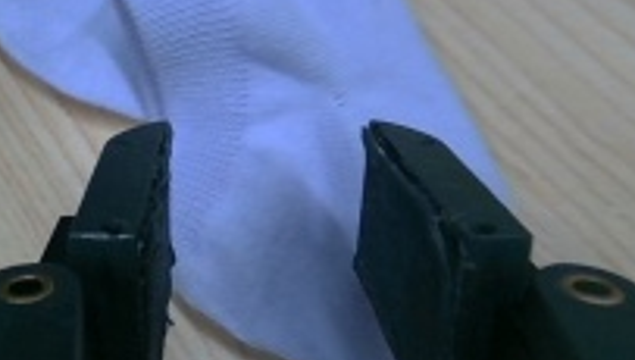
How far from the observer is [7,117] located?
0.462 feet

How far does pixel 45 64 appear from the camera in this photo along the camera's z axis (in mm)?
144

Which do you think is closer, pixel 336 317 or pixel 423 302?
pixel 423 302

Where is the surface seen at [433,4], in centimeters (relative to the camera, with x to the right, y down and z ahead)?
(2.7, -4.1, 16.3)

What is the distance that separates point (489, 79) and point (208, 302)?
79 mm

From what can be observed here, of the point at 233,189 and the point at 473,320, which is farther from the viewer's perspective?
the point at 233,189

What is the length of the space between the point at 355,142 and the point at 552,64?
0.059 meters

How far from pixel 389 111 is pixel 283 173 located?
2.3 centimetres

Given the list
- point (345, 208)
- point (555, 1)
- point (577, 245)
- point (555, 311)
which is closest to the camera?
point (555, 311)

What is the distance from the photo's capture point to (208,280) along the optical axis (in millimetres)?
123

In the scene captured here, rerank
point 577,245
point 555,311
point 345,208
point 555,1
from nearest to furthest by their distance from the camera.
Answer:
1. point 555,311
2. point 345,208
3. point 577,245
4. point 555,1

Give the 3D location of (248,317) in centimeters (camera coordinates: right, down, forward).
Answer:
(-1.3, 2.4, 12.3)

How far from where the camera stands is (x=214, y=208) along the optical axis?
12.5 centimetres

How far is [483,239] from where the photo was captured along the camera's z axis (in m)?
0.073

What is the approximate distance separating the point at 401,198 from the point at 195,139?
0.055m

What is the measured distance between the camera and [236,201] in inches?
4.97

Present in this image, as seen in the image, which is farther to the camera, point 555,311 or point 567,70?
point 567,70

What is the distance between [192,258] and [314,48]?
4.7 cm

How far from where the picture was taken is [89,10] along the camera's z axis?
149 millimetres

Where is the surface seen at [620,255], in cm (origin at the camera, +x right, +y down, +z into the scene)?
(5.6, 1.4, 14.0)

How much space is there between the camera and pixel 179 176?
0.127 m

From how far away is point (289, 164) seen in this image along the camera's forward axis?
130mm

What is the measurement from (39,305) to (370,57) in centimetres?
9.1
